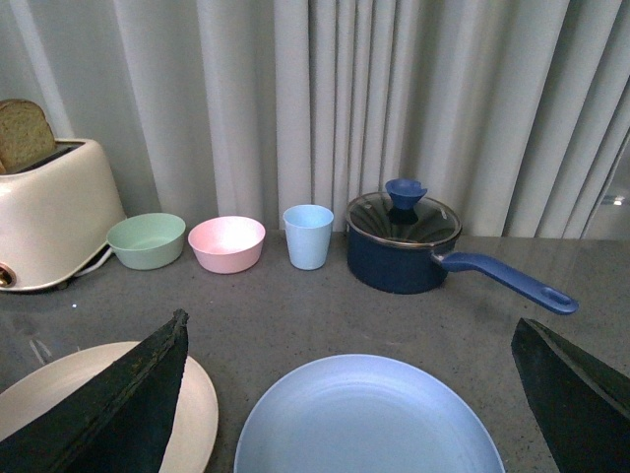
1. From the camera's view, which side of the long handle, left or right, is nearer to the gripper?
Left.
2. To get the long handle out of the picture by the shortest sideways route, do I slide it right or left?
Right.
